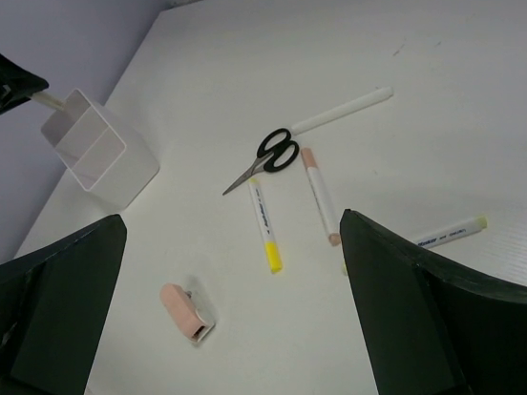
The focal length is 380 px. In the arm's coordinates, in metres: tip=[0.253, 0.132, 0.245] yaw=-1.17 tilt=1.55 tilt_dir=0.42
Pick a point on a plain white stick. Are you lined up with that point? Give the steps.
Plain white stick: at (382, 94)
Going straight down, the gripper lands at: (398, 340)
Gap right in the picture: about 0.049 m (measured parallel to the ground, though from here the point appears left of the landing spot)
Gap up in the picture: about 0.239 m
Picture right, in the arm's axes = (cos(yaw), sin(yaw)) = (cos(-1.17), sin(-1.17)) = (0.390, -0.921)
Picture up, in the arm's axes = (-sin(yaw), cos(yaw)) = (0.921, 0.390)
Move = gap right * picture right + gap up * picture up = 0.049 * (0.390, -0.921) + 0.239 * (0.921, 0.390) = (0.239, 0.048) m
Target = tip + move = (0.253, 0.132) + (0.239, 0.048) = (0.492, 0.180) m
Length of the move = sqrt(0.239^2 + 0.048^2) = 0.244 m
Lined up (within 0.02 m)? 0.244 >= 0.02, so no
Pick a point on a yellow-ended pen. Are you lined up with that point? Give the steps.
Yellow-ended pen: at (272, 250)
Going straight down, the gripper lands at: (398, 340)
Gap right in the picture: about -0.103 m
Gap up in the picture: about 0.105 m
Picture right, in the arm's axes = (cos(yaw), sin(yaw)) = (cos(-1.17), sin(-1.17)) = (0.390, -0.921)
Picture up, in the arm's axes = (-sin(yaw), cos(yaw)) = (0.921, 0.390)
Move = gap right * picture right + gap up * picture up = -0.103 * (0.390, -0.921) + 0.105 * (0.921, 0.390) = (0.057, 0.136) m
Target = tip + move = (0.253, 0.132) + (0.057, 0.136) = (0.310, 0.268) m
Length of the move = sqrt(0.057^2 + 0.136^2) = 0.147 m
Lined up (within 0.02 m)? 0.147 >= 0.02, so no
